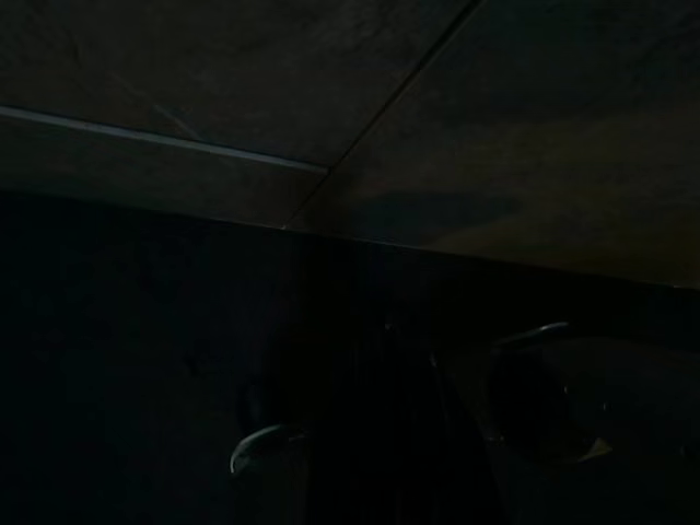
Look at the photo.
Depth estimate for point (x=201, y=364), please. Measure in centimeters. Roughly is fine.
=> 63cm
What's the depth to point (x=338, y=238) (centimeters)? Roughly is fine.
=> 70cm
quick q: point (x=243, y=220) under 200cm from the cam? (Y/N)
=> Y
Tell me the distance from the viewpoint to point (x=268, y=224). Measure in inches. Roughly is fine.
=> 26in
